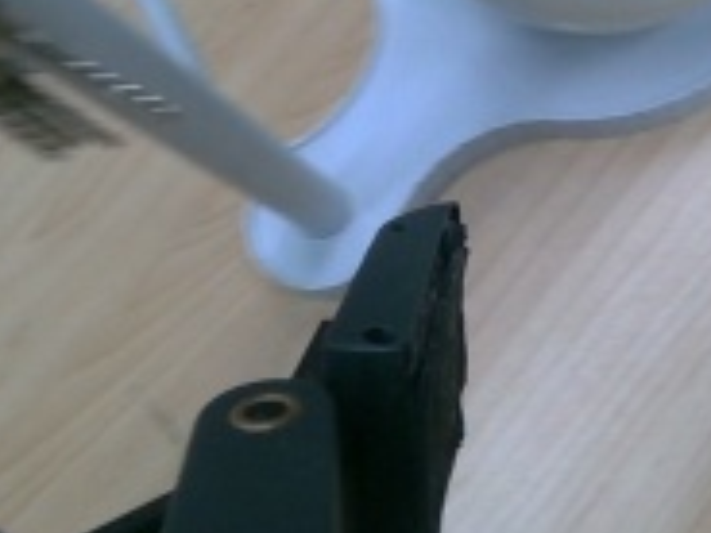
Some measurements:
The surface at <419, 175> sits 28.9 centimetres from the camera.
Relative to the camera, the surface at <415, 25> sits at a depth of 30.4 centimetres.
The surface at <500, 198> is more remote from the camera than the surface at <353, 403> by 21.1 centimetres.
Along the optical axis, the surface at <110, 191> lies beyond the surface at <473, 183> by 6.0 centimetres.
